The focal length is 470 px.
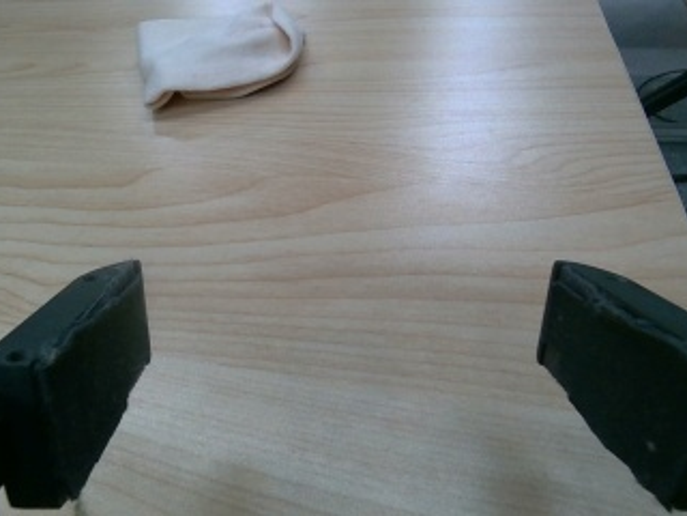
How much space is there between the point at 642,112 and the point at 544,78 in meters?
0.045

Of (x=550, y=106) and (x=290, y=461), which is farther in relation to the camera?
(x=550, y=106)

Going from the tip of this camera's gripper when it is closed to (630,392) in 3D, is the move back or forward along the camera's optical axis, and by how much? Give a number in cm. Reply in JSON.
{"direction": "back", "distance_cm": 3.7}

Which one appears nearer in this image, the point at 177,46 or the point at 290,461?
the point at 290,461

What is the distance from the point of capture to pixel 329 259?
15.8cm

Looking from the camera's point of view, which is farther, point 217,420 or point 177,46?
point 177,46

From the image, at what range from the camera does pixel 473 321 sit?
14.0cm

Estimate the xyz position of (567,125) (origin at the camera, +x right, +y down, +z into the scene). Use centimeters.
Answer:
(9.2, -5.5, 20.0)

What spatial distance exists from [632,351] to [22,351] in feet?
0.292

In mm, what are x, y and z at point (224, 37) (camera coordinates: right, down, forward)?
(-65, -120, 249)

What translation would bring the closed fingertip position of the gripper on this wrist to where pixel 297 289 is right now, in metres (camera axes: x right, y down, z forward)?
(-0.015, 0.004, 0.038)

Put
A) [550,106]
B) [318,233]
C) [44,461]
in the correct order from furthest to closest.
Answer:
[550,106] > [318,233] > [44,461]

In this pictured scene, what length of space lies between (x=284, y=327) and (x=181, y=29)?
0.688 ft

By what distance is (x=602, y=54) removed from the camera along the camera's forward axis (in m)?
0.236

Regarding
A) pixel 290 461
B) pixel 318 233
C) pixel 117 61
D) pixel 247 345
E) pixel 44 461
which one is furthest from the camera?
pixel 117 61

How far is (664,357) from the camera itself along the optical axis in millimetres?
70

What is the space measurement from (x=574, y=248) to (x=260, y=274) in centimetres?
10.2

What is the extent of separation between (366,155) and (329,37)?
11.7 cm

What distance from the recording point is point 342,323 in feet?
0.463

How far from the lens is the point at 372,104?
221mm

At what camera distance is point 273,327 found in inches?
5.57

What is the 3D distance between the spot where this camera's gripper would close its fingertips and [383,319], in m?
0.034

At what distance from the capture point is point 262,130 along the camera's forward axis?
0.212 metres

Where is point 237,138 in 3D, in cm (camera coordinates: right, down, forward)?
(-4.9, -5.4, 20.9)

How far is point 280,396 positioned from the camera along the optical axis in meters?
0.126

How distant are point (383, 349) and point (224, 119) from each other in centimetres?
14.4

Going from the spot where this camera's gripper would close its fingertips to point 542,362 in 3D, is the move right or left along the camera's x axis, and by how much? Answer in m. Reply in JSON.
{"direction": "right", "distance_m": 0.040}
